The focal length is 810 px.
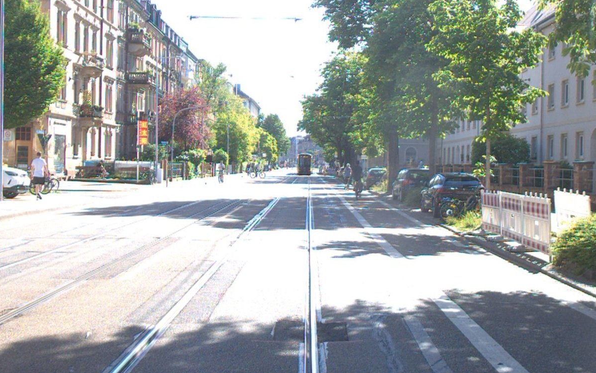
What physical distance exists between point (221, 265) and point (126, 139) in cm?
6387

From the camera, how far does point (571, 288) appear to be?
11.4 metres

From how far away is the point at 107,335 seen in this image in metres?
7.18

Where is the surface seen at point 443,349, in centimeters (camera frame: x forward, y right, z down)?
(694, 124, 133)

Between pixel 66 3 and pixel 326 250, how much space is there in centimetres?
4564

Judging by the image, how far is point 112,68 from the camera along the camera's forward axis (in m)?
68.1

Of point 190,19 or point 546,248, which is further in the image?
point 190,19

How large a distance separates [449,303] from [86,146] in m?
55.5

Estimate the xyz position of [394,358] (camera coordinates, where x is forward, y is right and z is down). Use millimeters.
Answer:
(6534, 779, 1320)

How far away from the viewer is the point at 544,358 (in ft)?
22.4

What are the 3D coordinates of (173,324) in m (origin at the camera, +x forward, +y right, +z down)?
(8.09, -1.24, 1.31)

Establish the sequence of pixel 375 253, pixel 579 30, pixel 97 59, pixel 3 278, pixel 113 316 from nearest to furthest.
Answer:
pixel 113 316
pixel 3 278
pixel 375 253
pixel 579 30
pixel 97 59

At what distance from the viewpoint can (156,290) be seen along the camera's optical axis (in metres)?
9.73

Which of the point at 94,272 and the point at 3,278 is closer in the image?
the point at 3,278

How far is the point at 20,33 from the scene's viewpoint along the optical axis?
3672 centimetres

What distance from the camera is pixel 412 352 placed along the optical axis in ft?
22.1

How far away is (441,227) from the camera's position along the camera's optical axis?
22115mm

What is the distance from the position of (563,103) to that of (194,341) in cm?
4440

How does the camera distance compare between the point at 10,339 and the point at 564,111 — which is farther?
the point at 564,111

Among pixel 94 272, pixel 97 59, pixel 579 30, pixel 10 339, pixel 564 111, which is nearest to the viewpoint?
pixel 10 339

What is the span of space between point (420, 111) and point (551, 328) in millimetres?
25765

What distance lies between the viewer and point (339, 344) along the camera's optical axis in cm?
713

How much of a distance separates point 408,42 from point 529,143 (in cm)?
2357
